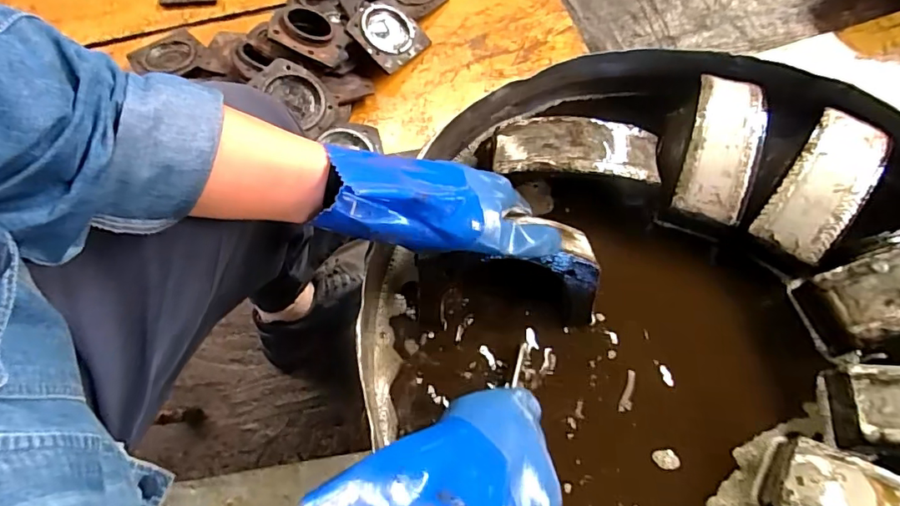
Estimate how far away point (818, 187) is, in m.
0.46
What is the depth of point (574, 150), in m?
0.49
